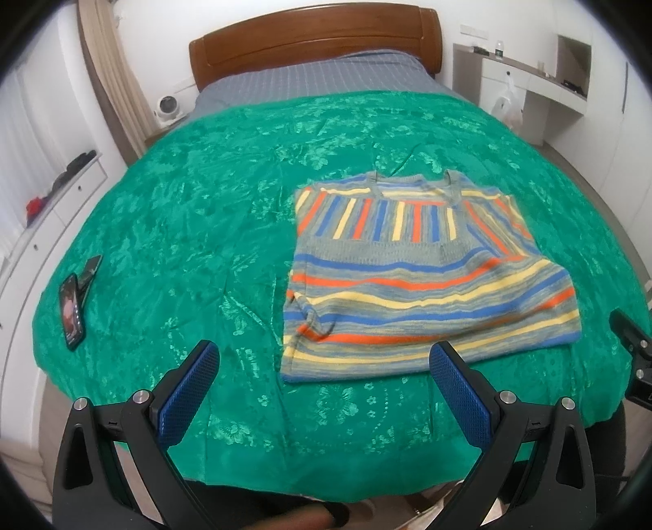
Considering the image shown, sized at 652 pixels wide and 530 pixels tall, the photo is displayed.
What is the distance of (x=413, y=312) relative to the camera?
23.7 cm

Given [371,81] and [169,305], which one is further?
[371,81]

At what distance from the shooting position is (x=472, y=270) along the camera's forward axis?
241mm

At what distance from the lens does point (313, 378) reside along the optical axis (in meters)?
0.22

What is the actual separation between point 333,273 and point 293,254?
64mm

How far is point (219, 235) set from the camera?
1.216ft

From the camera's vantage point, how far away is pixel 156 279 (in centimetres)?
32.9

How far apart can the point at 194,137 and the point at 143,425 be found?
1.02 metres

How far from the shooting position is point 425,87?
87.5cm

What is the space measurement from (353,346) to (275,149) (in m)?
0.50

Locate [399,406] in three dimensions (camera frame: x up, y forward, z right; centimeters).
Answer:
(-12.4, 19.7, 6.9)

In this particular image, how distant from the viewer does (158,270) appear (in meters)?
0.34

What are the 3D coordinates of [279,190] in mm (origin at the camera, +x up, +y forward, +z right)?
(140, 421, -77)

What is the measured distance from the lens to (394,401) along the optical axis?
0.20 meters

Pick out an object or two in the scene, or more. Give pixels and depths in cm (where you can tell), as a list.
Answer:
- phone (73, 312)
- wooden headboard (313, 45)
- green bedspread (183, 228): 39.7 cm
- sweater (424, 277): 26.6 cm

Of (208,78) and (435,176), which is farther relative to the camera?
(208,78)

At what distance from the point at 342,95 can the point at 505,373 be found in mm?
1061

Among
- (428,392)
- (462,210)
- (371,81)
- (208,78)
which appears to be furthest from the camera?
(208,78)
